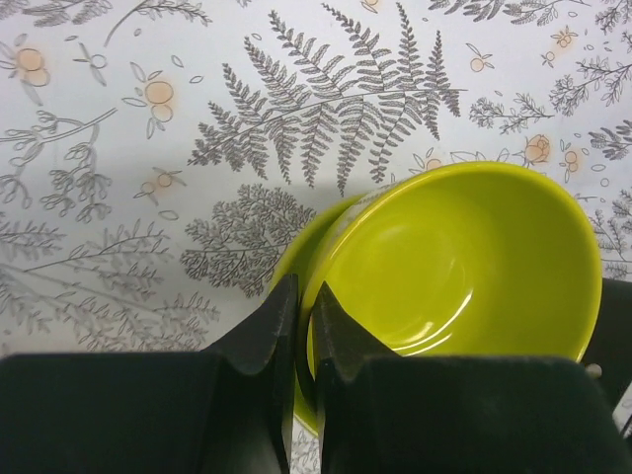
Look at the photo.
Prompt: Which one is more distant from the lens: the spot at pixel (279,54) or the spot at pixel (362,320)? Tell me briefly.
Response: The spot at pixel (279,54).

Prompt: Which is closer to the camera if you compare the spot at pixel (349,97) and the spot at pixel (395,306)? Answer in a sentence.
Response: The spot at pixel (395,306) is nearer the lens.

Prompt: How far would I have to move to get from the spot at pixel (43,146) to the spot at pixel (99,61) in a straight line? Round it. Tell me briefly.
Response: Best guess: 5 cm.

Prompt: How far does the spot at pixel (43,146) lie from the point of view of this shot? Round it. Tell me briefly.
Response: 18 cm from the camera.

Prompt: Estimate the camera's range to the spot at pixel (99,61). Round it. Answer in a sentence.
Response: It's 18 cm away.

Prompt: Give me the depth of the spot at pixel (487,420). Round it. Answer in a sentence.
Response: It's about 3 cm away.

Prompt: Judging from the image, how far is the spot at pixel (362,320) from the spot at pixel (349,97)? Round it. Tell me briefly.
Response: About 12 cm apart.

